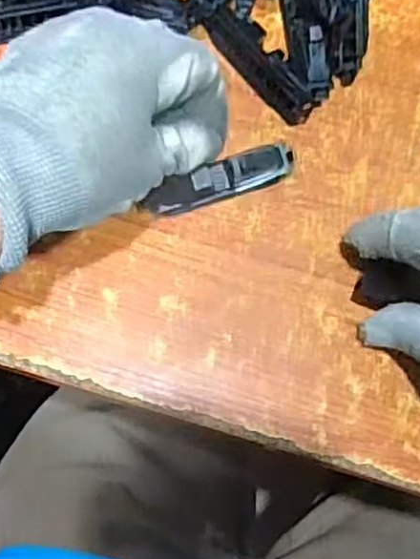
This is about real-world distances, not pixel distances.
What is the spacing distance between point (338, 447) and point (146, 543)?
5.69 inches

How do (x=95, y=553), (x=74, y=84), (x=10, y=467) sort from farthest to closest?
1. (x=10, y=467)
2. (x=95, y=553)
3. (x=74, y=84)

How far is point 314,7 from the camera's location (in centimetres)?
35.9

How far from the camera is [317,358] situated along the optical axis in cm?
33.3

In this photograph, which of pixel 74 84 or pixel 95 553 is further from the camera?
pixel 95 553

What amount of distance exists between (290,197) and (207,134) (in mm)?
59

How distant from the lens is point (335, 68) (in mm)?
370

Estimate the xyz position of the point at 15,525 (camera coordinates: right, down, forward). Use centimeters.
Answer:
(-12.8, 16.3, 40.5)

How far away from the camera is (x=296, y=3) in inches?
14.64

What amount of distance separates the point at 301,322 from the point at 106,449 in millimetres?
150

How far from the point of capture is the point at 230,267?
342mm

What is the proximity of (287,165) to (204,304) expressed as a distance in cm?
8.4

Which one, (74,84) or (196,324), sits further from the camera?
(196,324)

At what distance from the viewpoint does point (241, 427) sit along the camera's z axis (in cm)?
31.8

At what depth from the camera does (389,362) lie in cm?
33.6

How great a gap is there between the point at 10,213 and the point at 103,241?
0.097 metres

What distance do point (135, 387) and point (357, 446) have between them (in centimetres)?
11.3

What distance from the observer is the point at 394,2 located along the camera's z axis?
393 millimetres

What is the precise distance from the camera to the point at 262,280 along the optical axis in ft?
1.123

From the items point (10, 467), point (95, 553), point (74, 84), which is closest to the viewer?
point (74, 84)

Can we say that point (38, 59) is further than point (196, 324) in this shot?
No

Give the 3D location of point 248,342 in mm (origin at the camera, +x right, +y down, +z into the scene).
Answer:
(19, 33, 332)

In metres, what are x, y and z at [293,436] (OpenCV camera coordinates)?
(0.041, 0.078, 0.319)
